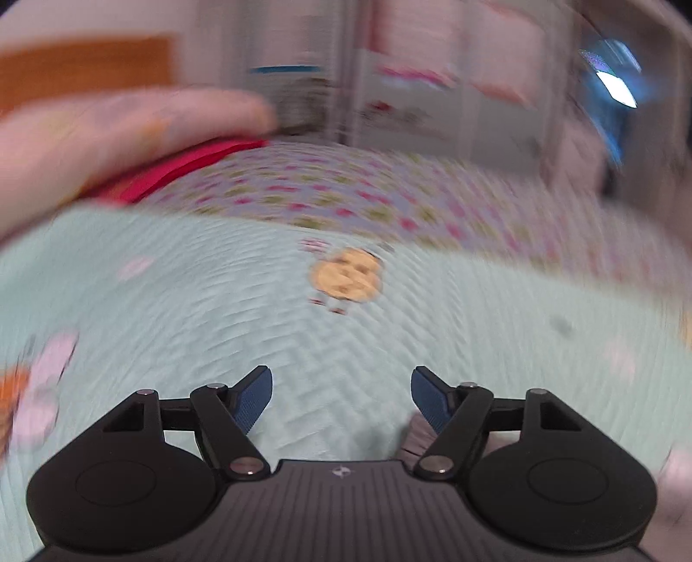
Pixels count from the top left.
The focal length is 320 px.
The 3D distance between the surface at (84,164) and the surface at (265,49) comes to 179 centimeters.
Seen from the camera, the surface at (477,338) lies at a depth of 28 centimeters.
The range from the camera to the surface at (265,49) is 161 centimeters.
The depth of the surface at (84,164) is 43 centimeters.
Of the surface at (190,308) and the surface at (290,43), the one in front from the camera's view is the surface at (190,308).
